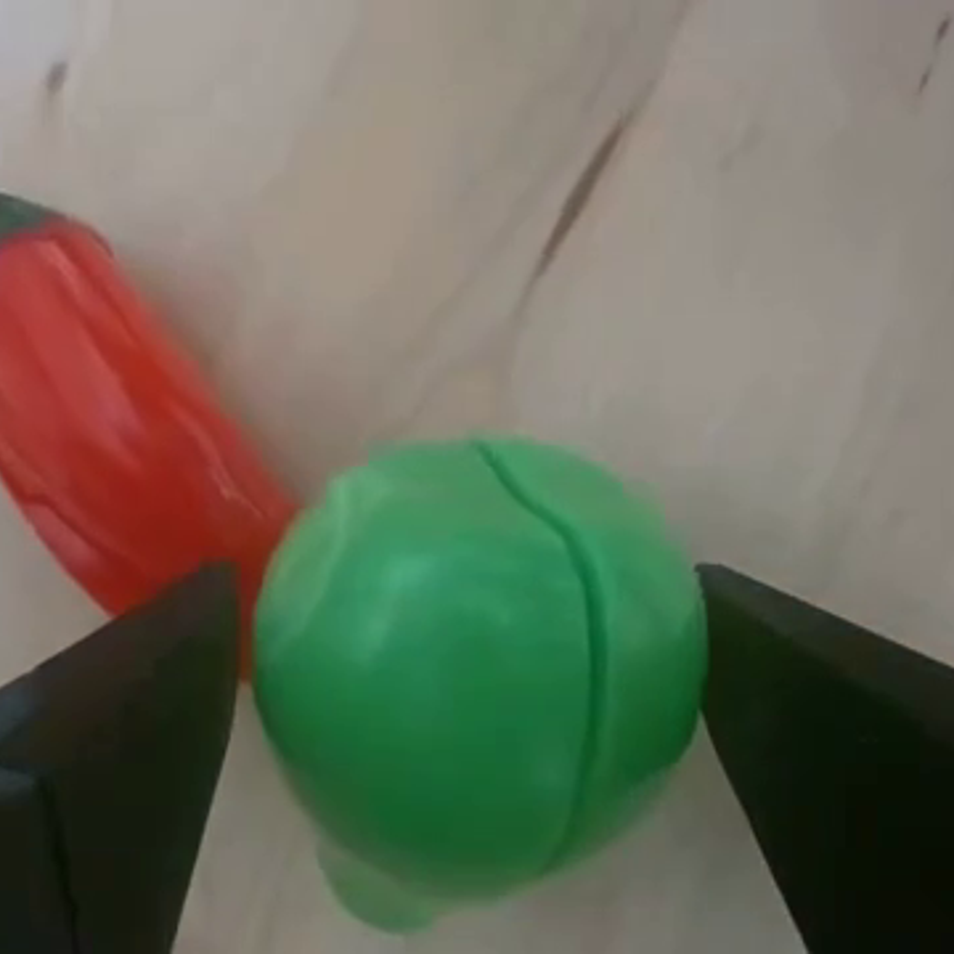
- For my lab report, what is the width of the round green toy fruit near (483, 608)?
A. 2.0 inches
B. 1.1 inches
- A
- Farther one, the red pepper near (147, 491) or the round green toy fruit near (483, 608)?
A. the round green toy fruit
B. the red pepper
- B
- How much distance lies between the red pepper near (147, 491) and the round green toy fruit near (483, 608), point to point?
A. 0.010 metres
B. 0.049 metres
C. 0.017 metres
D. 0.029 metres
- B
